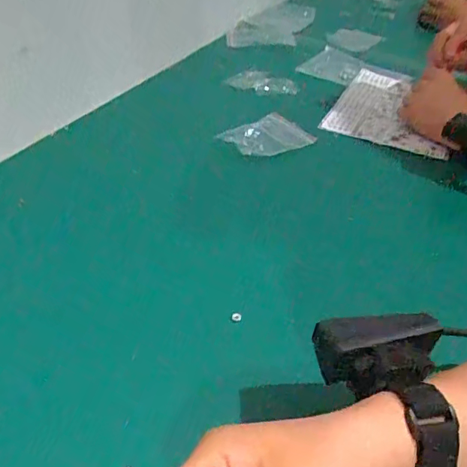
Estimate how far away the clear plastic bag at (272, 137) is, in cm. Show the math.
Edge pixels: (215, 136), (316, 140)
Actual size ≈ 12.4 cm
Size in the image = √((316 − 215)² + (140 − 136)²) = 101 px
Focal length ≈ 480 px
Distance = focal length × actual size ÷ size in the image = 480 × 12.4 ÷ 101 = 58.9 cm
